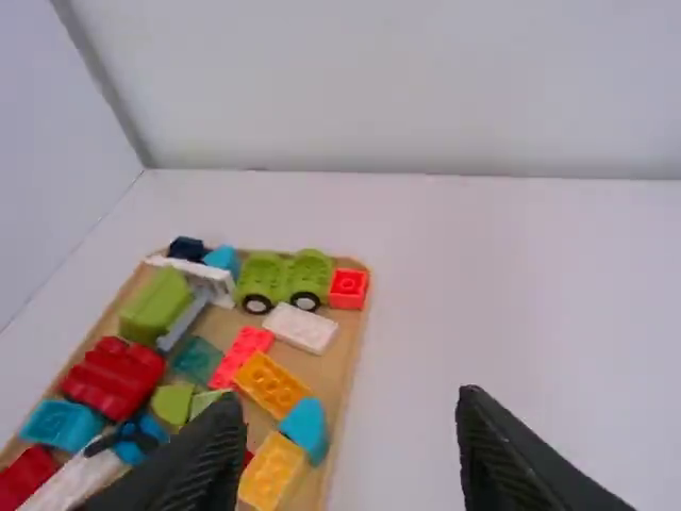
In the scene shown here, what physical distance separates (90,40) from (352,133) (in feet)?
1.170

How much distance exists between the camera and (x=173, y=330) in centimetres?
37.2

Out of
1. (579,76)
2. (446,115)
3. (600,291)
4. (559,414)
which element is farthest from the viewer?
(446,115)

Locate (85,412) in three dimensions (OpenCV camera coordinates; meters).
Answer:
(-0.215, 0.125, 0.335)

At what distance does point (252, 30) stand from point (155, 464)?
0.521 m

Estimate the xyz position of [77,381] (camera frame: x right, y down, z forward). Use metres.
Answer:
(-0.229, 0.103, 0.346)

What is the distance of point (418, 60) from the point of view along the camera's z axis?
0.466 metres

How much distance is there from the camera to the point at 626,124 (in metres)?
0.468

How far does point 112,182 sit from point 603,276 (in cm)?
61.7

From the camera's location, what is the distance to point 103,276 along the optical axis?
1.583ft

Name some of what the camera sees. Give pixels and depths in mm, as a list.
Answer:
- white brick [300, 328]: 378 mm

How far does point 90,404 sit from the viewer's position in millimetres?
328

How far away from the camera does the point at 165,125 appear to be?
23.71 inches

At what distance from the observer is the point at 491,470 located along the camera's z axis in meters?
0.075

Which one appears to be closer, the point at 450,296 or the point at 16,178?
the point at 450,296

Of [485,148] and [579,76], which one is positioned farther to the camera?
[485,148]

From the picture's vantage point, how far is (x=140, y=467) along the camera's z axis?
0.061 m

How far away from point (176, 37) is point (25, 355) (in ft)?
1.303
